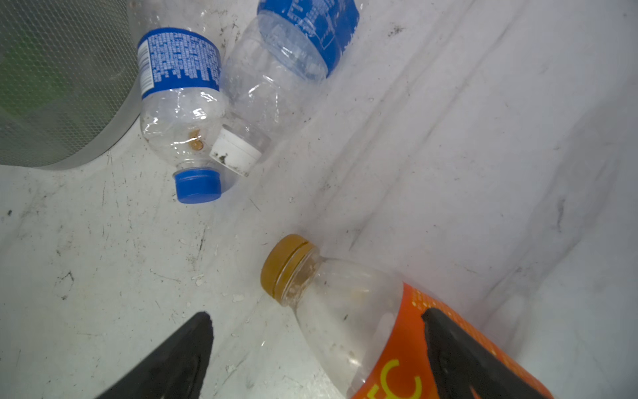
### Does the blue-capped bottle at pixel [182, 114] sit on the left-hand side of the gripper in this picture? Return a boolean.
True

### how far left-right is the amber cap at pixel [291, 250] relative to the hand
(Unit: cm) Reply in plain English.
1.3 cm to the left to line up with the amber cap at pixel [291, 250].

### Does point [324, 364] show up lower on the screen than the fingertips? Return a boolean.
True.

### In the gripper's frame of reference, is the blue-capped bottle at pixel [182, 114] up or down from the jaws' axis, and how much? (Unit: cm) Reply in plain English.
The up/down move of the end effector in its own frame that lines it up with the blue-capped bottle at pixel [182, 114] is 6.3 cm up.

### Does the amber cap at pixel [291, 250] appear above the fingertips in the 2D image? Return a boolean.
True.

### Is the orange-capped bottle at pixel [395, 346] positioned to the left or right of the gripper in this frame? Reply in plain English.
Going by the photo, right.

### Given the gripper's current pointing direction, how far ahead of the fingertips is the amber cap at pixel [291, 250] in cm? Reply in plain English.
Approx. 4.6 cm.

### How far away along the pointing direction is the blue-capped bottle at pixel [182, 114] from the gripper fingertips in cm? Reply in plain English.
Around 10.4 cm forward.

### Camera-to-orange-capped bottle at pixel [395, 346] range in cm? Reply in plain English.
Around 10.4 cm.

